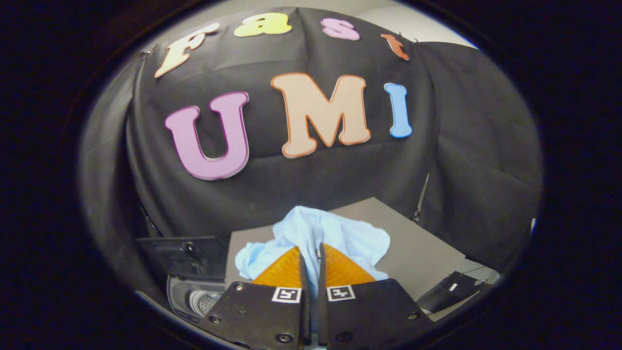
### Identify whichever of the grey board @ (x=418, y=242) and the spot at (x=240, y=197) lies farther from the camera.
The spot at (x=240, y=197)

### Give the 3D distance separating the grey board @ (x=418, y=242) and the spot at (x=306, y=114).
~456mm

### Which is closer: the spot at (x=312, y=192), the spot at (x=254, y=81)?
The spot at (x=254, y=81)

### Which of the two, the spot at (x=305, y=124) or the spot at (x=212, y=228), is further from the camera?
The spot at (x=212, y=228)

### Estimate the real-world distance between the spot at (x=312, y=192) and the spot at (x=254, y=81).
~466mm

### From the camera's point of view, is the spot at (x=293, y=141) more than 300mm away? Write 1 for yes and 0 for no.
1

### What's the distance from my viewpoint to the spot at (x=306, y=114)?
~429mm

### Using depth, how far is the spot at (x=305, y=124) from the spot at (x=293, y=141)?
~69mm

